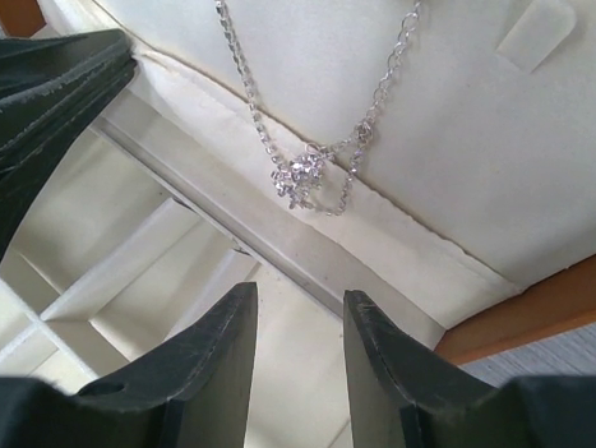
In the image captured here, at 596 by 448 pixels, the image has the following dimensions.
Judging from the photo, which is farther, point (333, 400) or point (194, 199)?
point (333, 400)

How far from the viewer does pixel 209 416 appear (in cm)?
8.0

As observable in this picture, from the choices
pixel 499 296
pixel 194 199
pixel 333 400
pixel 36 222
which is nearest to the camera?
pixel 499 296

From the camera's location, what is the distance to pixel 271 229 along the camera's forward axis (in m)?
0.200

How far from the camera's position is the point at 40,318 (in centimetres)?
22.6

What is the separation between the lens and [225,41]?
0.149 m

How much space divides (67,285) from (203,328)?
19.3cm

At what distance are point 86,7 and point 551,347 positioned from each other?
0.250 m

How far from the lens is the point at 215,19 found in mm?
145

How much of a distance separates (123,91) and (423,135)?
138mm

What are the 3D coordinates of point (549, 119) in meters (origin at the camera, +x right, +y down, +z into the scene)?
(0.051, -0.021, 0.100)

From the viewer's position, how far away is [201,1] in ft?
0.468

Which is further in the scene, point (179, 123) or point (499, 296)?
point (179, 123)

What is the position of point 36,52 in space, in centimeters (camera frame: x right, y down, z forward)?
(-8.7, -5.7, 16.9)

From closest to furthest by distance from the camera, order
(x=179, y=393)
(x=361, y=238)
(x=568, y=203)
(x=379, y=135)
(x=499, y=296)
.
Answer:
(x=179, y=393) → (x=568, y=203) → (x=379, y=135) → (x=499, y=296) → (x=361, y=238)

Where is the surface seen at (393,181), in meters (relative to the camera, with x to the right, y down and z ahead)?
(0.028, -0.012, 0.147)

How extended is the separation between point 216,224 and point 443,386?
0.469 ft

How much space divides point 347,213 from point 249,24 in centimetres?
6.9

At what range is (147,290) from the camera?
0.262 metres

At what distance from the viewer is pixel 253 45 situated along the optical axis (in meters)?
0.143

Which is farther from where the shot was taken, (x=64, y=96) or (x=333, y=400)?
(x=333, y=400)

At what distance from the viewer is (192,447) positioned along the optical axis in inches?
2.66

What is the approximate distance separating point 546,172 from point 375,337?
5.3 centimetres
